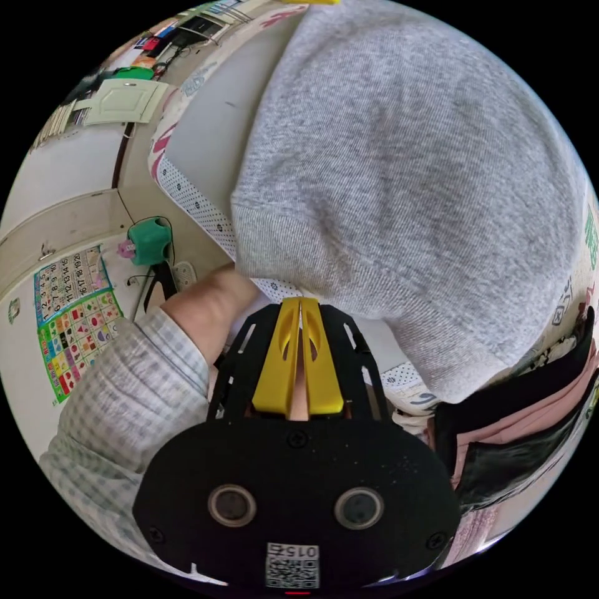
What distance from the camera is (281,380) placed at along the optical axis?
0.068 m

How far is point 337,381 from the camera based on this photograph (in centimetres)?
6.7

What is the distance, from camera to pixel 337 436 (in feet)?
0.145

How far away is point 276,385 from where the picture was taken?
66 millimetres

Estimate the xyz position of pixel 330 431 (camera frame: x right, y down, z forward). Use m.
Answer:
(0.009, 0.039, 0.046)

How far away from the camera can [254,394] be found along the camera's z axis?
62 mm

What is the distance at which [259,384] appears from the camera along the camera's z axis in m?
0.066

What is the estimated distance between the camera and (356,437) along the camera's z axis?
0.143 feet

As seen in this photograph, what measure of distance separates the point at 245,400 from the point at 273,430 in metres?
0.019

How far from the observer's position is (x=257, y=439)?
0.142ft

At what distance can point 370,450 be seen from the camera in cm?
3.9

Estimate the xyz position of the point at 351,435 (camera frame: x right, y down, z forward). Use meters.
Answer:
(0.016, 0.041, 0.044)

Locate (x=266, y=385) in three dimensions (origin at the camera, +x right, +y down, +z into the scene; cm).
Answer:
(-1.4, 3.3, 6.5)
